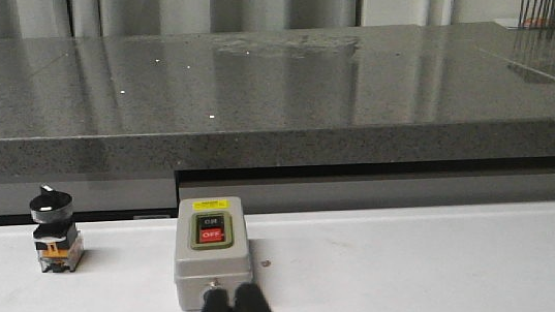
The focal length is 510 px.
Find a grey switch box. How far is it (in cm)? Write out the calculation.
Pixel: (213, 259)
Edges: (174, 256), (248, 249)
Span in the image = √((248 − 174)² + (256 − 249)²) = 74 px
True span ≈ 5.6 cm
Depth = focal length × true span ÷ span in the image = 510 × 5.6 ÷ 74 = 38.6 cm
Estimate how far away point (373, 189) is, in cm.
53.8
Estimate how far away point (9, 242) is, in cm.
50.2
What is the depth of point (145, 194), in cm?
53.8
